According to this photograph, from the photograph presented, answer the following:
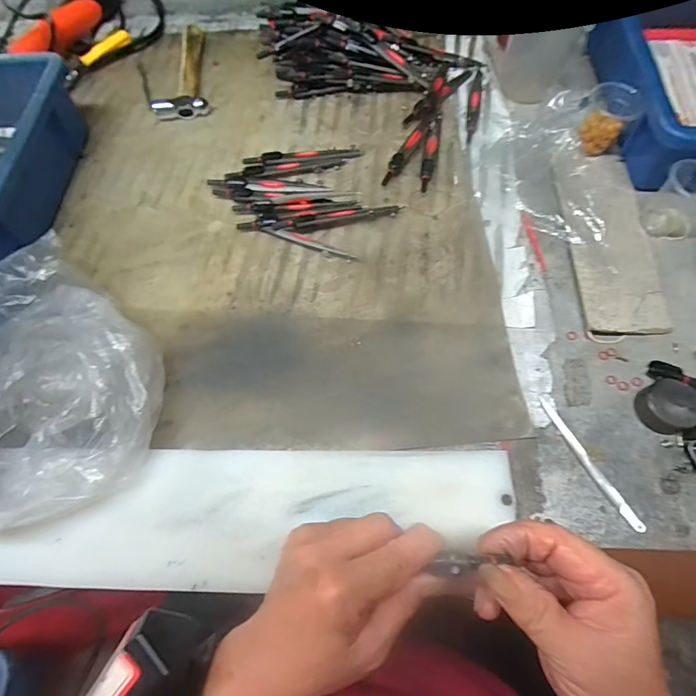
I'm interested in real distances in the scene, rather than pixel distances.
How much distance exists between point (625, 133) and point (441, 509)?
411mm

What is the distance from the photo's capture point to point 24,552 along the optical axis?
0.937 feet

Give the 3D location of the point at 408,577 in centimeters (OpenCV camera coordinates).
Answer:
(3.1, 11.7, 20.3)

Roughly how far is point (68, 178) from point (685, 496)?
2.119 feet

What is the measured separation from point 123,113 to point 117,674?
563mm

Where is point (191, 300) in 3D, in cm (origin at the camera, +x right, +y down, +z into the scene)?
(-14.8, -4.5, 37.6)

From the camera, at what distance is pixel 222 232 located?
0.408 metres

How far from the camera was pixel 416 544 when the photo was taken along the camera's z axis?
0.696 feet

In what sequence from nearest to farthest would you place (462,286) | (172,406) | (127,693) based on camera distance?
(127,693)
(172,406)
(462,286)

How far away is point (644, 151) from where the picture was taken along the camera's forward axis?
1.243ft

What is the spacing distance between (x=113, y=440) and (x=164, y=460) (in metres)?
0.038

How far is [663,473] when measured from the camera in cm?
29.5

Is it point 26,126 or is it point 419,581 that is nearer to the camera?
point 419,581

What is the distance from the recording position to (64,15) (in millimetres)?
500

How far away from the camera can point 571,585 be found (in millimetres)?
190

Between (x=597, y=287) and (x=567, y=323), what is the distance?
0.150 ft

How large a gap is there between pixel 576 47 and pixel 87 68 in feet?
2.017

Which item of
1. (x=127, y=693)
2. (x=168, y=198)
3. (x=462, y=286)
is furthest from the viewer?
(x=168, y=198)

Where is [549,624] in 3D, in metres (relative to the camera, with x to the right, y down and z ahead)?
(0.093, 0.128, 0.184)

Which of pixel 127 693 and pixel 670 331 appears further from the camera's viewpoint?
pixel 670 331

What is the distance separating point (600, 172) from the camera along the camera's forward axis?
41.9 cm

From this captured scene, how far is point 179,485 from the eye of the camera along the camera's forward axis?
293 mm

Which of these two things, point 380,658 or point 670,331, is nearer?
point 380,658
